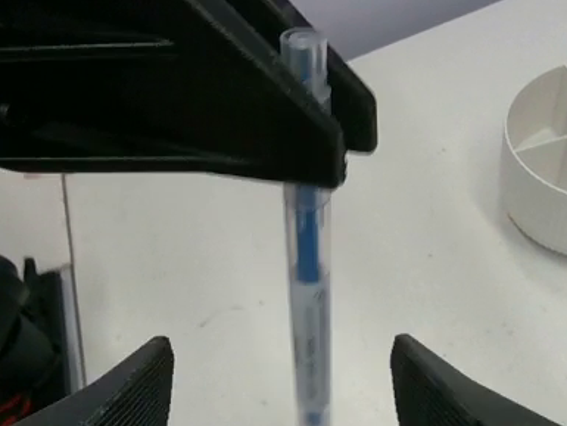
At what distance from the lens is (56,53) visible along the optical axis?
10.7 centimetres

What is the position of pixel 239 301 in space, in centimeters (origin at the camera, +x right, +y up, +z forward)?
(-4.0, -8.0, 52.0)

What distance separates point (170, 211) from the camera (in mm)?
606

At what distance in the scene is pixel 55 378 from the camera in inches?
19.65

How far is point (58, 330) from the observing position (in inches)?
20.85

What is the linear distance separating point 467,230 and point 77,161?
0.440 meters

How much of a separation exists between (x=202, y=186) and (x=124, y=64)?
518mm

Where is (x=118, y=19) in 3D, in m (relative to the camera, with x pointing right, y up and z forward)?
(-0.028, 0.032, 0.100)

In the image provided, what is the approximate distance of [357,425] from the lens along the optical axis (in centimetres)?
42.7

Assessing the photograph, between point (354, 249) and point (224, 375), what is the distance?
160mm

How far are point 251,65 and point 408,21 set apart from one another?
682 millimetres

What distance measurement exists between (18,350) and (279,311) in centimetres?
21.8

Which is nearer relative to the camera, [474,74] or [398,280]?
[398,280]

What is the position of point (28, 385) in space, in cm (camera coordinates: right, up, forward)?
(-22.0, -14.9, 48.9)

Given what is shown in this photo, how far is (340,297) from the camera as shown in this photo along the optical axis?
49.9cm

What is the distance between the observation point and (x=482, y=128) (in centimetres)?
57.8

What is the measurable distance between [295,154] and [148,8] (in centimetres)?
3.4

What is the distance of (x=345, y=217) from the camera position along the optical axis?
0.550 m

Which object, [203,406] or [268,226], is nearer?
[203,406]

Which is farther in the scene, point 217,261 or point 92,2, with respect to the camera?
point 217,261

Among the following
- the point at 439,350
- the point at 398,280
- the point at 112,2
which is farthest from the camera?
the point at 398,280

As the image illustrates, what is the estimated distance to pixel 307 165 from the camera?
105 millimetres

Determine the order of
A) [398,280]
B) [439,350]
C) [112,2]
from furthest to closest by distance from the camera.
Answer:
[398,280], [439,350], [112,2]
